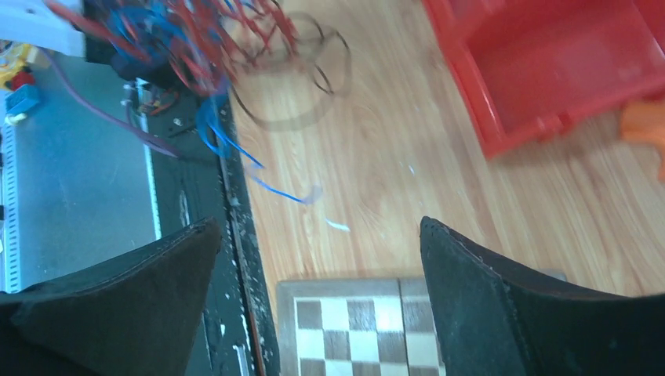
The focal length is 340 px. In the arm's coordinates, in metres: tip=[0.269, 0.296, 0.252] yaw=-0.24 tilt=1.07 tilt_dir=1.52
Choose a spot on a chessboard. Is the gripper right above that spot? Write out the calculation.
Chessboard: pixel (356, 323)
Spot straight below the gripper: (395, 235)
Error right in the picture ≈ -0.041 m
Error up in the picture ≈ -0.090 m
Picture right, in the arm's axes = (cos(yaw), sin(yaw)) = (cos(-0.24), sin(-0.24)) = (0.971, -0.238)
Picture up, in the arm's axes = (-sin(yaw), cos(yaw)) = (0.238, 0.971)
Move = error right × picture right + error up × picture up = -0.041 × (0.971, -0.238) + (-0.090) × (0.238, 0.971) = (-0.061, -0.078) m
New position = tip + move = (0.269, 0.296) + (-0.061, -0.078) = (0.208, 0.218) m
Distance to move = √((-0.061)² + (-0.078)²) = 0.099 m
Lined up (within 0.02 m)? 0.099 ≥ 0.02, so no
